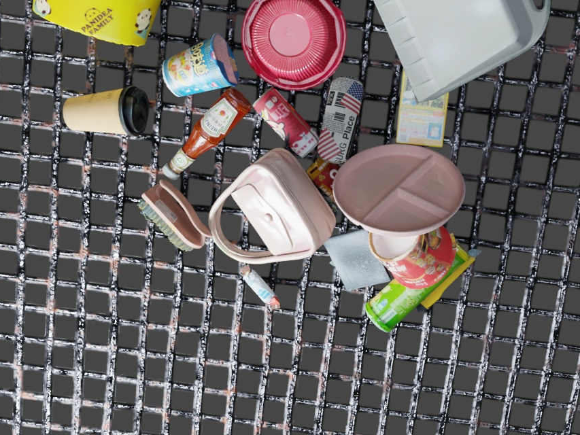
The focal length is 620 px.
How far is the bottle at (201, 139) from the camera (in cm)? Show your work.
Opposite edges: (243, 95), (165, 175)
True span ≈ 20.6 cm
Span in pixels = √((243 − 165)² + (175 − 95)²) = 112 px
Distance from the camera = focal length × true span / span in pixels = 620 × 20.6 / 112 = 114.0 cm
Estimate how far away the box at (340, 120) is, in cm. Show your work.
Opposite edges: (349, 77), (331, 163)
True span ≈ 15.9 cm
Span in pixels = √((349 − 331)² + (163 − 77)²) = 88 px
Distance from the camera = focal length × true span / span in pixels = 620 × 15.9 / 88 = 112.0 cm
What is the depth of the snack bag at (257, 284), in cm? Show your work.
Opposite edges: (241, 266), (279, 308)
True span ≈ 11.0 cm
Span in pixels = √((279 − 241)² + (308 − 266)²) = 57 px
Distance from the camera = focal length × true span / span in pixels = 620 × 11.0 / 57 = 119.6 cm
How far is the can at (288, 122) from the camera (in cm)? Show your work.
Opposite edges: (261, 96), (312, 151)
True span ≈ 13.8 cm
Span in pixels = √((312 − 261)² + (151 − 96)²) = 75 px
Distance from the camera = focal length × true span / span in pixels = 620 × 13.8 / 75 = 114.1 cm
